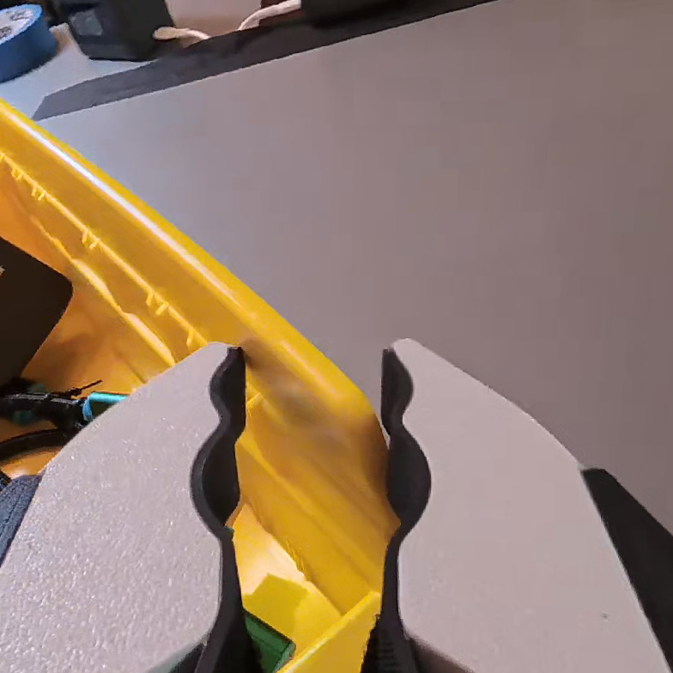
<question>Give the depth of the point at [94, 654] relative to the camera.</question>
<answer>0.066m.</answer>
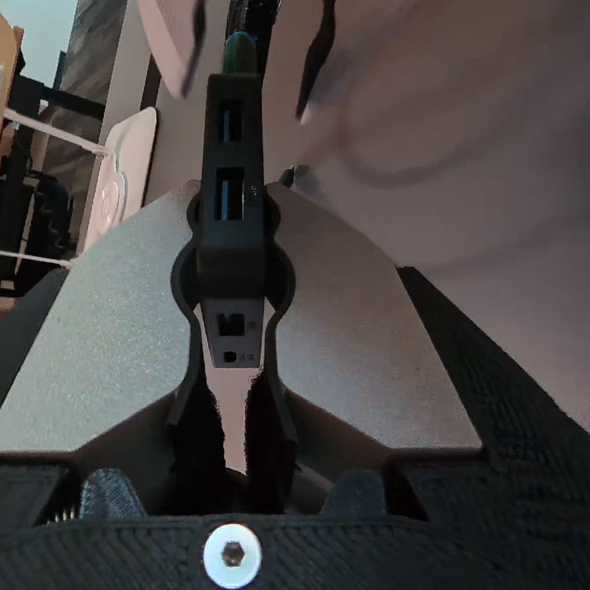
<question>Give the depth of the green-sleeved plug at pixel [237, 53] relative to the camera.</question>
<answer>0.127m.</answer>
